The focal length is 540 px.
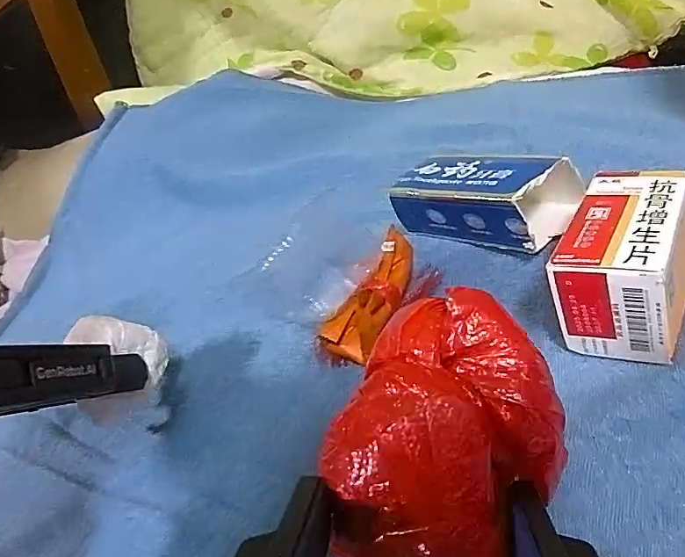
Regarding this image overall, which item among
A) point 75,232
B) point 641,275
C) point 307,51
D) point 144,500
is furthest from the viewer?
point 307,51

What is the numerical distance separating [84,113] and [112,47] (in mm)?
147

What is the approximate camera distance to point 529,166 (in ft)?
0.840

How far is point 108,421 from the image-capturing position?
0.252 metres

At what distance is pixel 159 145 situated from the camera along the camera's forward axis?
552 mm

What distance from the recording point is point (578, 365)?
0.199 m

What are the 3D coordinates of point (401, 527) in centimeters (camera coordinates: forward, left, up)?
(9.9, -1.1, -5.0)

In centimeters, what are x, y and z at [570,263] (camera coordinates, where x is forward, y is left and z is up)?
(18.6, -8.3, 0.7)

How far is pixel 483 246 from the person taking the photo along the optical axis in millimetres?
287

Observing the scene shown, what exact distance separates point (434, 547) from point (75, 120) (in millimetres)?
1014

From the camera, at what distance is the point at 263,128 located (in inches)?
21.24

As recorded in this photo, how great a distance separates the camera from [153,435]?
10.39 inches

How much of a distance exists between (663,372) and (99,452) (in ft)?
0.924

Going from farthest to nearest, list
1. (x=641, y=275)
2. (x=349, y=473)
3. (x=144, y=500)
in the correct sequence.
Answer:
1. (x=144, y=500)
2. (x=641, y=275)
3. (x=349, y=473)

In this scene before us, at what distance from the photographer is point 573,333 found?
200mm

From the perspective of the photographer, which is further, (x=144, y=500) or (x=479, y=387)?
(x=144, y=500)

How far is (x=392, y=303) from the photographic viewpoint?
0.249 metres

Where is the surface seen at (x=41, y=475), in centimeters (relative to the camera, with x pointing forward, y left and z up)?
(26.8, 18.2, -10.8)

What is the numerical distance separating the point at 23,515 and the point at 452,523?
0.266 m

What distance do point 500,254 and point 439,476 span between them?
0.639ft

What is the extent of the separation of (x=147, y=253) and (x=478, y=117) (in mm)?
319

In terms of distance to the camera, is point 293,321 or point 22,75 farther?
point 22,75

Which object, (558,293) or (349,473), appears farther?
(558,293)
